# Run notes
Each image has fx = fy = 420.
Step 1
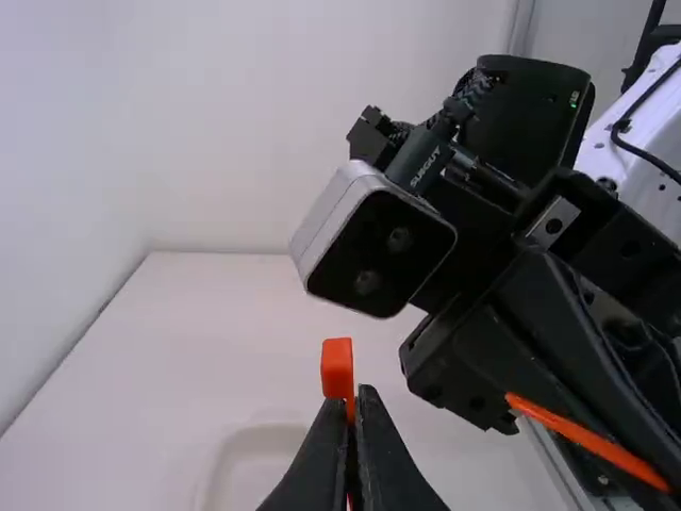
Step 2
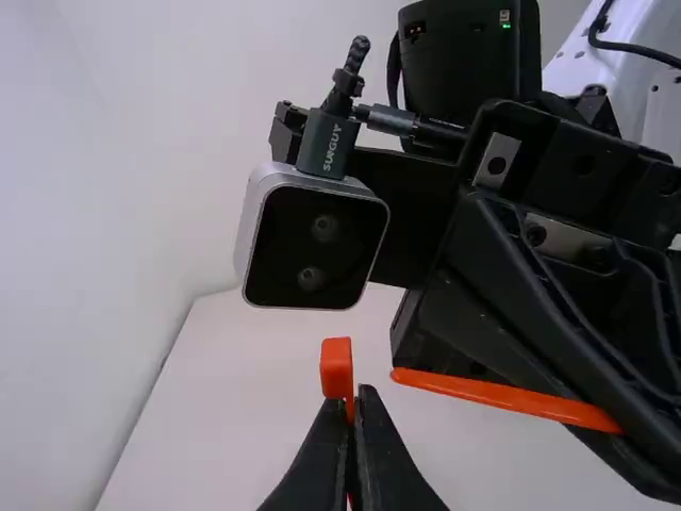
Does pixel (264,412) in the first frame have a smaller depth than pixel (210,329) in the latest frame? yep
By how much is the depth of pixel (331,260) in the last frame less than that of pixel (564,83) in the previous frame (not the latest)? 6.9 cm
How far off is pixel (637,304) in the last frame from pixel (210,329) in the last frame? 85.6 cm
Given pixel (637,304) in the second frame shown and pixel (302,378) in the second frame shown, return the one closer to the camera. pixel (637,304) in the second frame shown
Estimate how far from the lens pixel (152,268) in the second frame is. 86.8 cm
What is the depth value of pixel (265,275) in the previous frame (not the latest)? 91.2 cm
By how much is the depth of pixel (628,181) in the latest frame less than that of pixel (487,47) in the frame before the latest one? 72.6 cm
